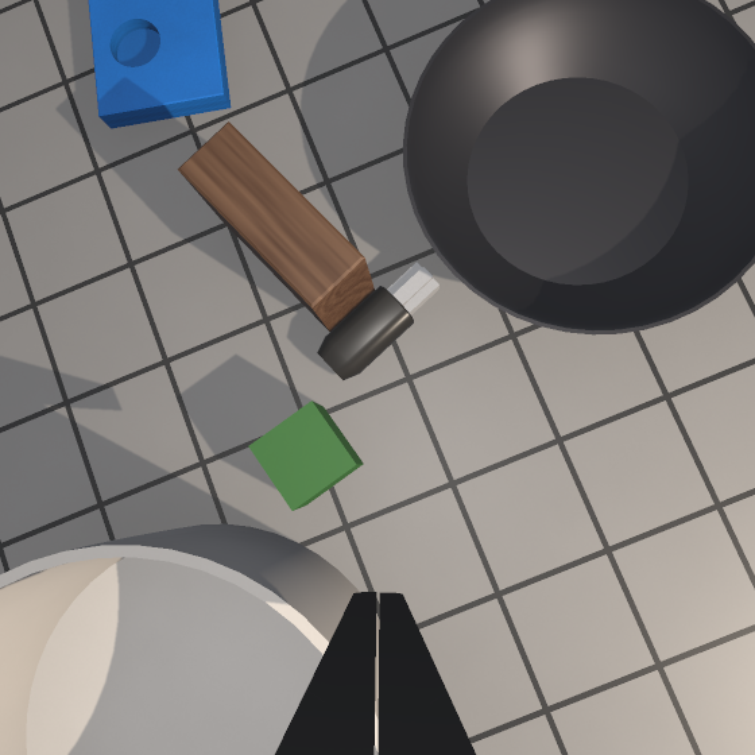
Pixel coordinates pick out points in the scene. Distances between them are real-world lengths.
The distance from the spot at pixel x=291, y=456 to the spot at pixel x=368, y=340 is 48 mm.
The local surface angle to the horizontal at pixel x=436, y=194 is 47 deg.
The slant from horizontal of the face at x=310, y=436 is 0 deg.
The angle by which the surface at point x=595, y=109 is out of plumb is 90 deg.
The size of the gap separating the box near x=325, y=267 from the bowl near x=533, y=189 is 21 mm.
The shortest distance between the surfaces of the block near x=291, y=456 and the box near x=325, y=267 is 26 mm.
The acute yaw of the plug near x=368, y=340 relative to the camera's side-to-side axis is 43 deg.
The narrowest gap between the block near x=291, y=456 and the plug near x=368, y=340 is 12 mm.
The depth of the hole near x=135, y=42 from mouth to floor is 6 mm.
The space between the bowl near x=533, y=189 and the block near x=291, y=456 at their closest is 61 mm.
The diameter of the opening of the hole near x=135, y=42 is 20 mm.
